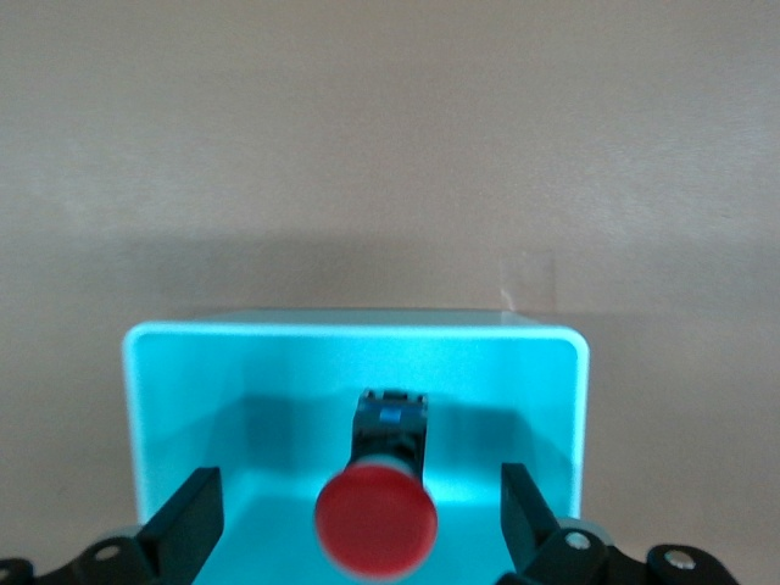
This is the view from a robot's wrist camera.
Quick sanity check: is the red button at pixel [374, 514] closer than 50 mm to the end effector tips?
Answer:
yes
